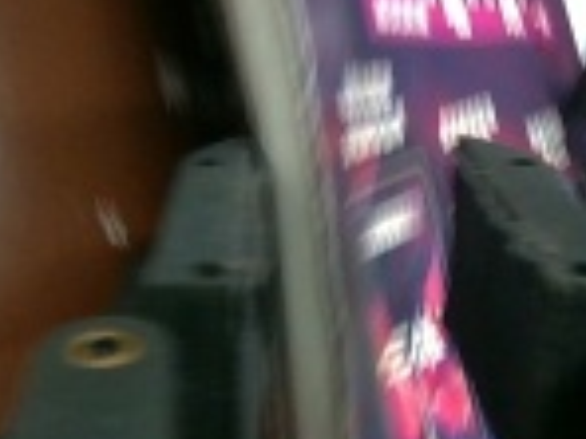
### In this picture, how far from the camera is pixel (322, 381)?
approx. 10.0 centimeters

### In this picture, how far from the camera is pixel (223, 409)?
approx. 7.9 centimeters

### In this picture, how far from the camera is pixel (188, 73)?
approx. 13.0 centimeters

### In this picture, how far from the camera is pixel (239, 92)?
approx. 11.6 centimeters

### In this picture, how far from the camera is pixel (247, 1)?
approx. 11.2 centimeters

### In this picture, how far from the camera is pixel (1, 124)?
approx. 11.1 centimeters

